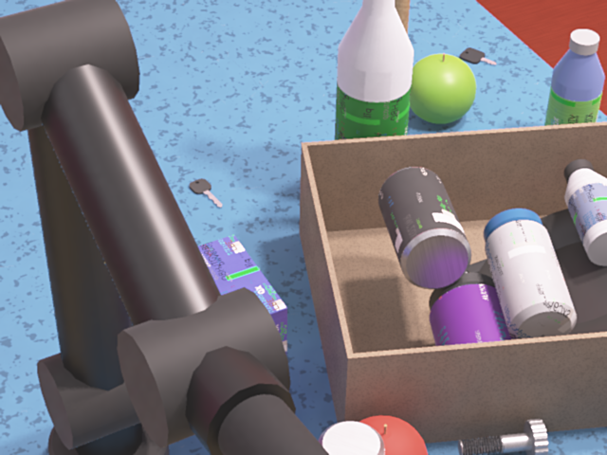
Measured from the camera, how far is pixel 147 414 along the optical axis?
94.2cm

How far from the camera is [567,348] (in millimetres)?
1267

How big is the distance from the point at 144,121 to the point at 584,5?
1.898 m

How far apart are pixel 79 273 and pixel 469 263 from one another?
0.393 metres

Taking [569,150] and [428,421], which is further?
[569,150]

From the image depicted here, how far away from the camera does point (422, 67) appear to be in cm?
165.3

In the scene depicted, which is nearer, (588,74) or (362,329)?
(362,329)

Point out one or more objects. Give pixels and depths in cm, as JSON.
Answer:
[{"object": "key", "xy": [474, 57], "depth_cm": 178.7}, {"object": "bottle", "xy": [588, 208], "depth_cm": 141.5}]

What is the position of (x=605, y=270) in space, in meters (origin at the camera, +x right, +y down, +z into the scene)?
(0.292, 0.042, 1.415)

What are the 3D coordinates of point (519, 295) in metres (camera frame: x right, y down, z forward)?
(0.190, 0.060, 1.291)

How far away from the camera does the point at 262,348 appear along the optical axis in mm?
925

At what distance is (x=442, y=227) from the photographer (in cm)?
132.1

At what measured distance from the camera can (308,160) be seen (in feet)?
4.726

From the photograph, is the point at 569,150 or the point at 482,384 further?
the point at 569,150

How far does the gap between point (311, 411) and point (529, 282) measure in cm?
23.5

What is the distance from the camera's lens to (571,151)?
1.510 m

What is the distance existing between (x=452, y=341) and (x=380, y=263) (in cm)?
20.8

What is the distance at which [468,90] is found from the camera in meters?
1.648
